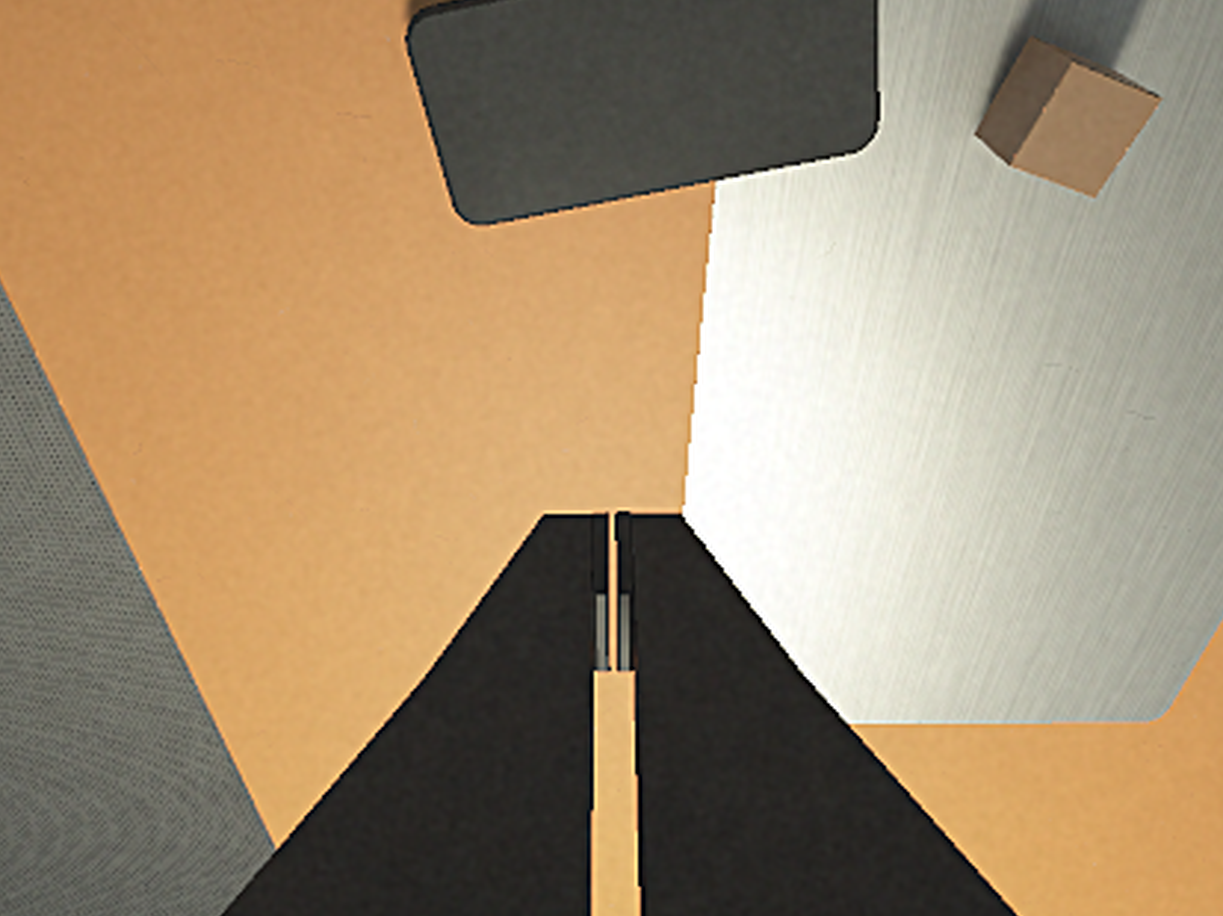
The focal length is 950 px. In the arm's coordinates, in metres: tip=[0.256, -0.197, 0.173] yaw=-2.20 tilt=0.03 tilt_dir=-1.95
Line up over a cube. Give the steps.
Cube: pixel (1064, 116)
Spot straight below the gripper: (585, 72)
Offset right in the image: about 0.146 m
Offset up in the image: about -0.010 m
Image right, in the arm's axes = (cos(yaw), sin(yaw)) = (cos(-2.20), sin(-2.20)) = (-0.589, -0.808)
Image up, in the arm's axes = (-sin(yaw), cos(yaw)) = (0.808, -0.589)
Move = offset right * image right + offset up * image up = 0.146 * (-0.589, -0.808) + (-0.010) * (0.808, -0.589) = (-0.094, -0.112) m
Goal = tip + move = (0.256, -0.197) + (-0.094, -0.112) = (0.162, -0.309) m
Length of the move = sqrt((-0.094)^2 + (-0.112)^2) = 0.146 m
Lined up before moving (within 0.02 m)? 0.146 >= 0.02, so no
